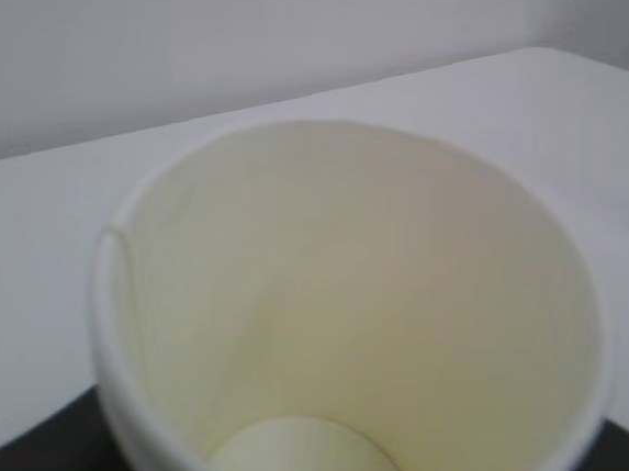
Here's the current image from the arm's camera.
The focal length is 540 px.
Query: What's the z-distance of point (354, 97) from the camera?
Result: 46.4 centimetres
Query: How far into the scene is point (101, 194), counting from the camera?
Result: 30.8 centimetres
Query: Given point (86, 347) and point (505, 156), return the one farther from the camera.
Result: Point (505, 156)
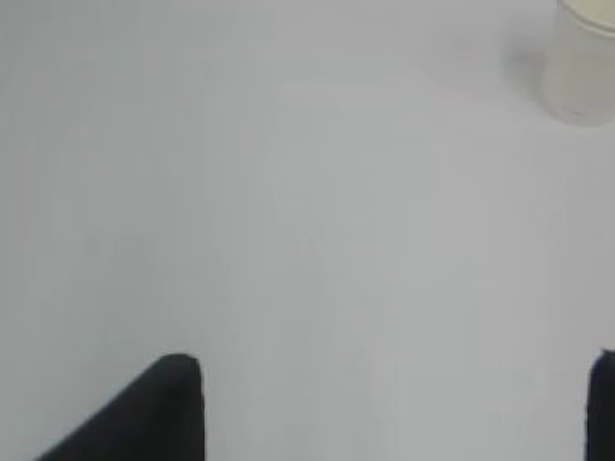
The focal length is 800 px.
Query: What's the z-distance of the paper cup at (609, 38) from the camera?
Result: 44.1 centimetres
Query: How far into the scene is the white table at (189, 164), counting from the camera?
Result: 47.7 centimetres
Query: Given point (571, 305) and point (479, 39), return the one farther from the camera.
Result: Point (479, 39)
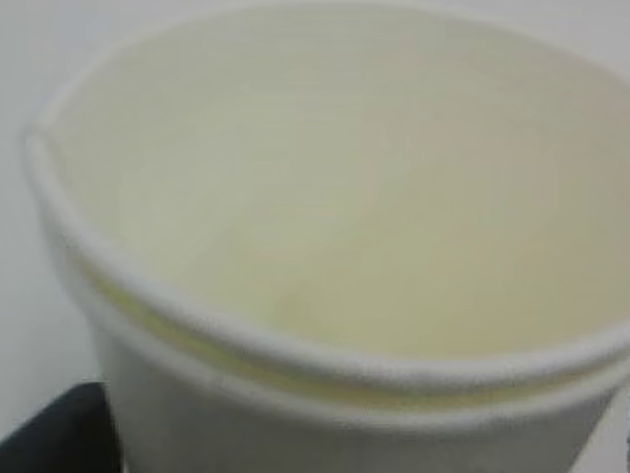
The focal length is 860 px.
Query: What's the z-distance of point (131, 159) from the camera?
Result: 9.9 centimetres
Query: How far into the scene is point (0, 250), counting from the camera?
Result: 20.0 centimetres
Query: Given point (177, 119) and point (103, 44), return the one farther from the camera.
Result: Point (103, 44)
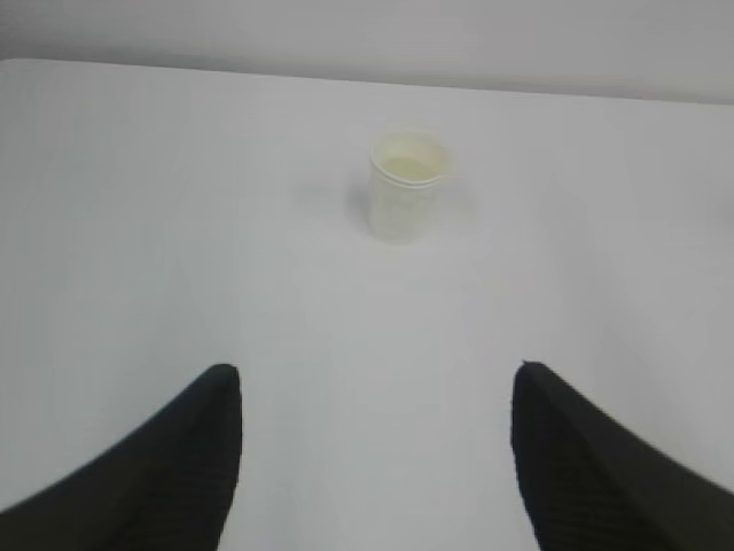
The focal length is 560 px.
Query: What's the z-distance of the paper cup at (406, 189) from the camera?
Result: 46.9 centimetres
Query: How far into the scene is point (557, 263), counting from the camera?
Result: 52.7 centimetres
